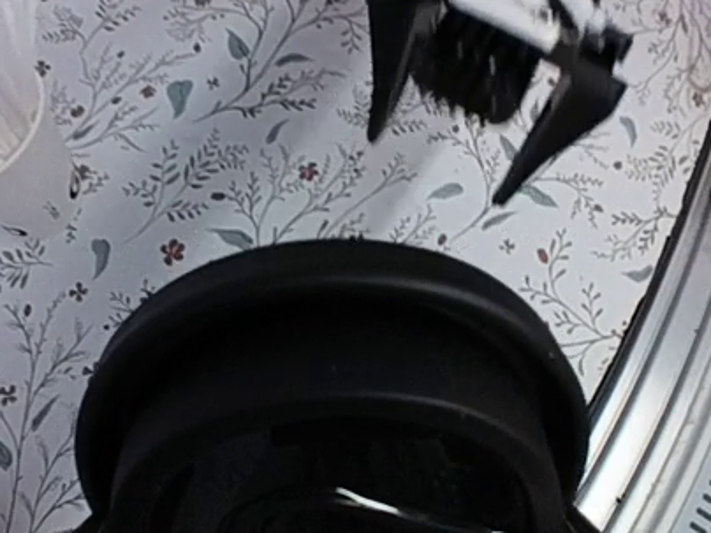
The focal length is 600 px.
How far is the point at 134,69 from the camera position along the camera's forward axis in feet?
1.37

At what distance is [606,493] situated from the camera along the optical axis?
343 mm

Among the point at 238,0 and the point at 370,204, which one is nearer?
the point at 370,204

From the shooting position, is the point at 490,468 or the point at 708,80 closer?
the point at 490,468

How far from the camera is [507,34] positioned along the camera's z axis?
16.2 centimetres

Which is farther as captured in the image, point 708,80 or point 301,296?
point 708,80

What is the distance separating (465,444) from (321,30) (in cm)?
42.0

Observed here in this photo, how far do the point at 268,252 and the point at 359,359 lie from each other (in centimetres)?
2.0

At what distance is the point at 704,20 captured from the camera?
19.16 inches

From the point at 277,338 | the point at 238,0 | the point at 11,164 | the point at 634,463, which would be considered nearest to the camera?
the point at 277,338

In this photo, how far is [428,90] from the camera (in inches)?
6.87

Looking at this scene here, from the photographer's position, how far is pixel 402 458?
7.8 centimetres

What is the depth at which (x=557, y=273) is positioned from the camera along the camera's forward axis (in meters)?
0.39

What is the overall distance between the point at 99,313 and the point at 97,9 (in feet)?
0.86

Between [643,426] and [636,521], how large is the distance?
0.06 meters

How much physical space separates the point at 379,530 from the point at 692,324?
1.249 ft

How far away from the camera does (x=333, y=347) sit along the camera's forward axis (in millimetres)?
73

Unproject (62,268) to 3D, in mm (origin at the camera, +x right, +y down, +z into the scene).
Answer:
(-193, 3, 365)

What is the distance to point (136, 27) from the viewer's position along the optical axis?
1.413 ft

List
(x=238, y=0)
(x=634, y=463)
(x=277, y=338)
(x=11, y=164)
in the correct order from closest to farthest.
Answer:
(x=277, y=338) < (x=11, y=164) < (x=634, y=463) < (x=238, y=0)

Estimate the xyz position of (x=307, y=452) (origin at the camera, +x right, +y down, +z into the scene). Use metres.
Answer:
(-0.006, 0.025, 0.076)

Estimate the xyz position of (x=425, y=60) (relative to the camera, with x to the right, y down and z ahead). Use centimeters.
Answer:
(2.1, -6.1, 17.0)

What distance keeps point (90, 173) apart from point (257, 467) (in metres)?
0.37
